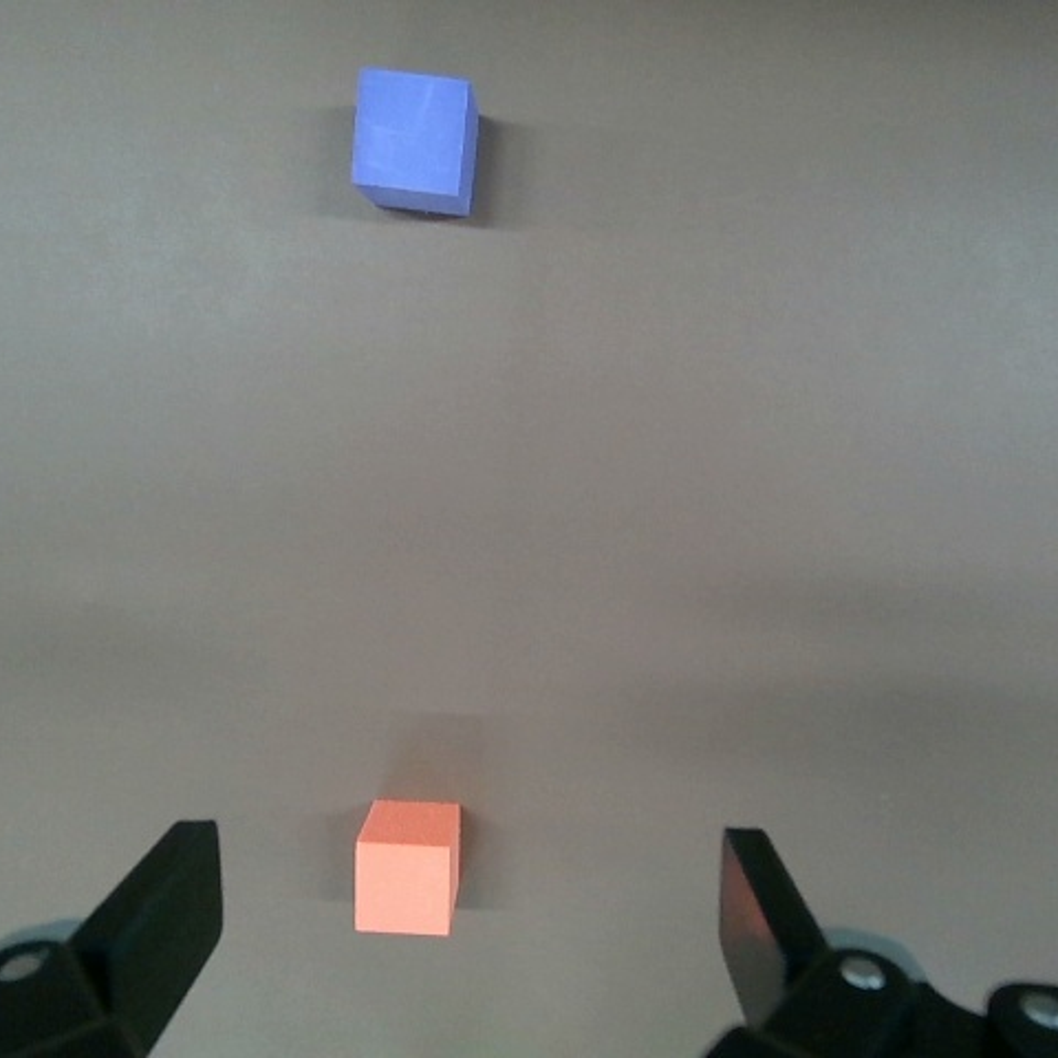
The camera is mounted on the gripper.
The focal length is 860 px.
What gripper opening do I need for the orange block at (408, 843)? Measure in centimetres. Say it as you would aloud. Six centimetres
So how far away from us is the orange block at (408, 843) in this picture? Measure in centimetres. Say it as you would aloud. Fifty-three centimetres
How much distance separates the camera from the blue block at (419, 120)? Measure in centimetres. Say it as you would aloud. Forty-five centimetres
